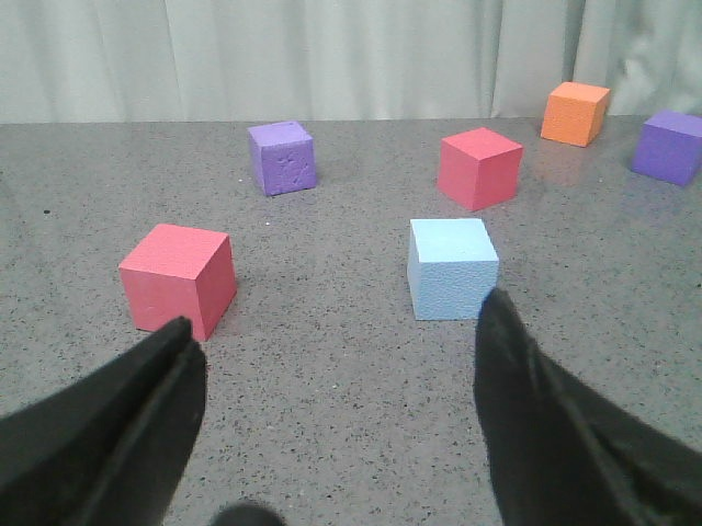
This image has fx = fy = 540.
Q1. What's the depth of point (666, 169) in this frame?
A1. 61.2 cm

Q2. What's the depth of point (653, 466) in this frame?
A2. 6.7 cm

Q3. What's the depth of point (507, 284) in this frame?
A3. 46.5 cm

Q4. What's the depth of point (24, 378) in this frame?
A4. 38.0 cm

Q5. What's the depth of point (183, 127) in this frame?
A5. 75.4 cm

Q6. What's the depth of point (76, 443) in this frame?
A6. 6.9 cm

